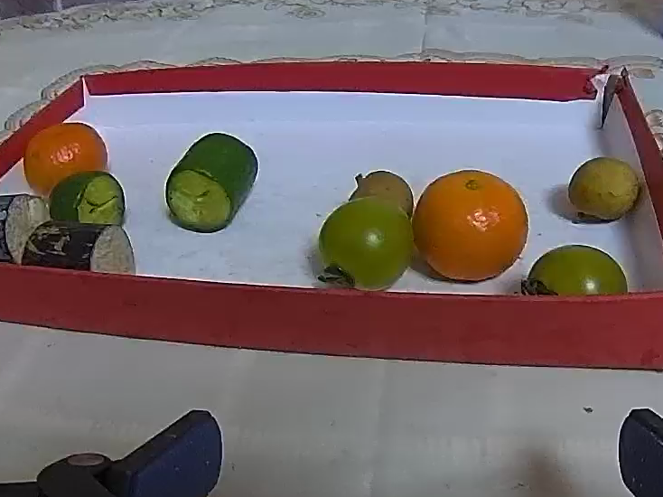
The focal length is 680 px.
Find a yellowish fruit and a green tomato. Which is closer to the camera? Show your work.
Yellowish fruit: pixel (605, 188), depth ~ 27.2 cm
Green tomato: pixel (364, 240), depth ~ 23.6 cm
Compare the depths: 23.6 < 27.2
Closer to the camera: green tomato
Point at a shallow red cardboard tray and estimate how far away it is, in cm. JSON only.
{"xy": [635, 331], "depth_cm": 20.7}
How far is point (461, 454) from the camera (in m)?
0.193
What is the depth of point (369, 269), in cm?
23.8
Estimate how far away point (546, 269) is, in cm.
21.9
